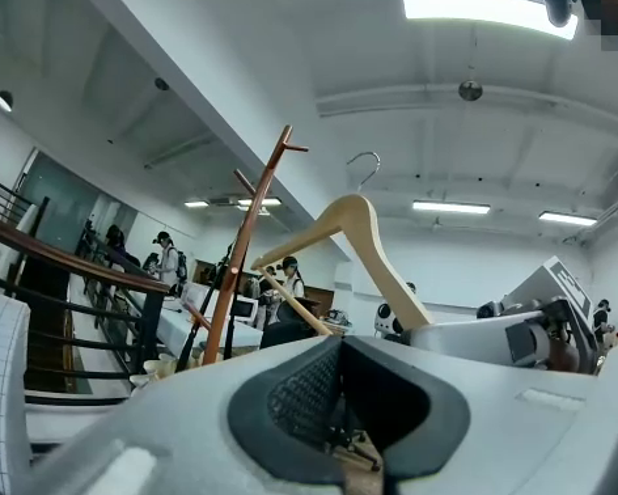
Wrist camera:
[request] What depth would a depth sensor at the camera report for the rack at (244,252)? Answer in a sentence.
[reply] The camera's distance to the rack at (244,252) comes out to 52 centimeters.
[request] Can you tell how far pixel (342,176) is from the camera? Answer in a sentence.
[reply] The distance from the camera to pixel (342,176) is 328 centimeters.
[request] For this image, determine the depth of pixel (436,242). Answer in a sentence.
[reply] The z-distance from the camera to pixel (436,242) is 350 centimeters.
